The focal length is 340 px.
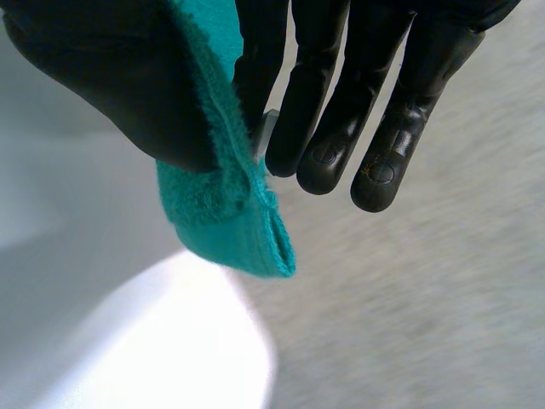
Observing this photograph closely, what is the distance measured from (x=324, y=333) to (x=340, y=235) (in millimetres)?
188

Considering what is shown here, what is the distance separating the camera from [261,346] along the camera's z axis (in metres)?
0.62

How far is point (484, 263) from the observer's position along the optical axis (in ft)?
1.77

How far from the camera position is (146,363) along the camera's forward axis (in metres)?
0.36

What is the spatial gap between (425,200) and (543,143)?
0.606 feet

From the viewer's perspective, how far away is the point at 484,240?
535 mm

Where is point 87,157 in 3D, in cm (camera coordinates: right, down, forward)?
(-23.1, -5.7, 42.3)

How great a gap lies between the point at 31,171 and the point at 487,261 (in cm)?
64.2

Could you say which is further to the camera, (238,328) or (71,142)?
(238,328)

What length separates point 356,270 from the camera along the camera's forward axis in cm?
58.1

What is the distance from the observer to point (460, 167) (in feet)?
1.72

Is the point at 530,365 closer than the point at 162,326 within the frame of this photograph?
No

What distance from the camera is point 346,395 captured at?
628 mm

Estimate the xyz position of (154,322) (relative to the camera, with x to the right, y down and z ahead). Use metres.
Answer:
(-0.137, 0.144, 0.397)

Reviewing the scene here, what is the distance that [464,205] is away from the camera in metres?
0.53

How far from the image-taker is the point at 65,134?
403mm

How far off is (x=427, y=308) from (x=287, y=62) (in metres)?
0.47

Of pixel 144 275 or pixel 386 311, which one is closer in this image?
pixel 144 275

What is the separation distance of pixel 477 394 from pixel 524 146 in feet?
1.40

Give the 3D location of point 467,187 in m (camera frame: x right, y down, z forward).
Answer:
(0.312, -0.023, 0.526)

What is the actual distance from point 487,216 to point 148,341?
0.52 metres
